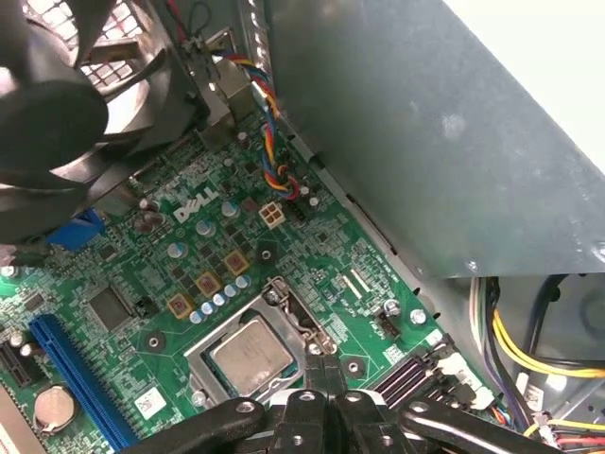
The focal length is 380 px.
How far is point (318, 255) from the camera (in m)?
0.203
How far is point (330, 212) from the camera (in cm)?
20.6
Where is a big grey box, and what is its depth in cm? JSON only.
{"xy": [425, 142], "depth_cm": 10.8}
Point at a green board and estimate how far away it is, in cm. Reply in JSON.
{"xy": [143, 256], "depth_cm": 20.2}
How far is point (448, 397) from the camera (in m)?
0.186
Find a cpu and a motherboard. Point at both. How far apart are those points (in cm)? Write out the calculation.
Cpu: pixel (250, 357), depth ≈ 19.0 cm
Motherboard: pixel (171, 285), depth ≈ 20.0 cm
Gap in the image plane ≈ 5.7 cm
Depth gap = 20.0 - 19.0 = 1.0 cm
Distance = √(gap in the image plane² + depth gap²) = √(5.7² + 1.0²) = 5.8 cm
